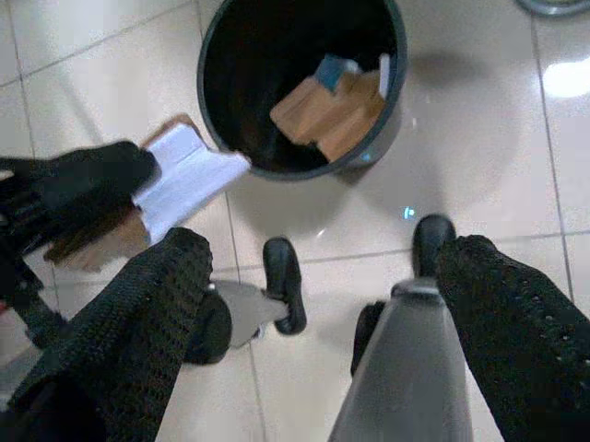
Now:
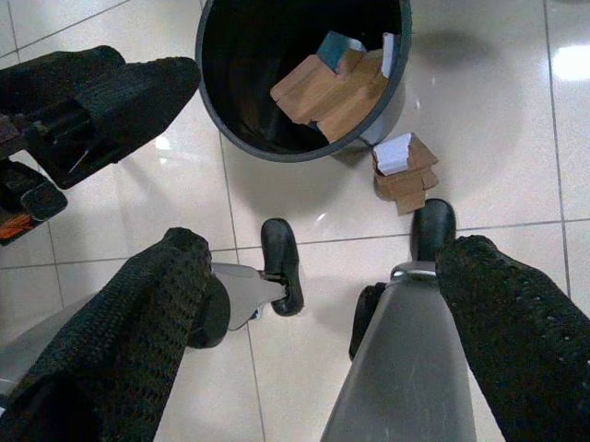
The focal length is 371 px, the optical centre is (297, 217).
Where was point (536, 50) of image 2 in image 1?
[528, 68]
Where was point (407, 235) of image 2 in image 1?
[407, 251]
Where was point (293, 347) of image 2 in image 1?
[297, 367]
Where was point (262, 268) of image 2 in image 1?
[264, 287]
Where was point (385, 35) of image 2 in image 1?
[382, 57]
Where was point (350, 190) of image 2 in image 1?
[350, 207]
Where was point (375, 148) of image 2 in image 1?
[374, 166]
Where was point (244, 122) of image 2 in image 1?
[245, 143]
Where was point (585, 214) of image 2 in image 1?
[584, 227]
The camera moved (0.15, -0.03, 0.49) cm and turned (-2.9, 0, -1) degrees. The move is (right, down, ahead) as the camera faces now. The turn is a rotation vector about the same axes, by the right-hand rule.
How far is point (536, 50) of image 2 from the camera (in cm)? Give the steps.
In image 1: (528, 68)
Lens distortion: small
Without the rotation = (528, 68) rotated by (2.9, 0, 1) degrees = (536, 50)
Parallax in x = 536 - 536 = 0 px, too small to triangulate
Depth ~ 54.3 cm
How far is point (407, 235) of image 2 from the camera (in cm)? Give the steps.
In image 1: (407, 251)
Lens distortion: small
Without the rotation = (407, 251) rotated by (2.9, 0, 1) degrees = (406, 234)
Parallax in x = 406 - 407 = -1 px, too small to triangulate
Depth ~ 62.9 cm
